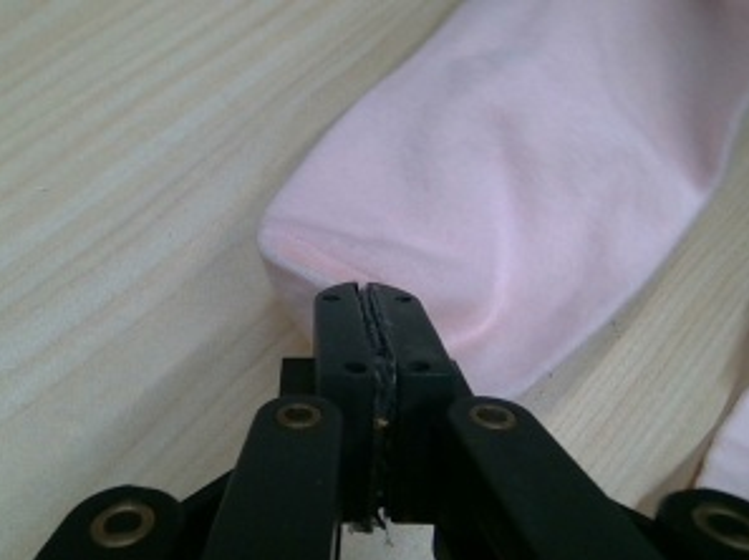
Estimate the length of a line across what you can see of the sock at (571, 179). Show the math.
Physical span ≈ 9.6 cm
Edge pixels: (432, 40), (656, 264)
Span in the image = √((656 - 432)² + (264 - 40)²) = 317 px
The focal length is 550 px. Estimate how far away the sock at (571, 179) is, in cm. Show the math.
Distance = focal length × physical span / span in the image = 550 × 9.6 / 317 = 16.7 cm
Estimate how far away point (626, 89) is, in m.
0.18
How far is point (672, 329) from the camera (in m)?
0.15
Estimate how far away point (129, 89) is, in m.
0.15
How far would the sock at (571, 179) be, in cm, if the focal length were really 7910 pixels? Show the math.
Distance = focal length × physical span / span in the image = 7910 × 9.6 / 317 = 239.5 cm
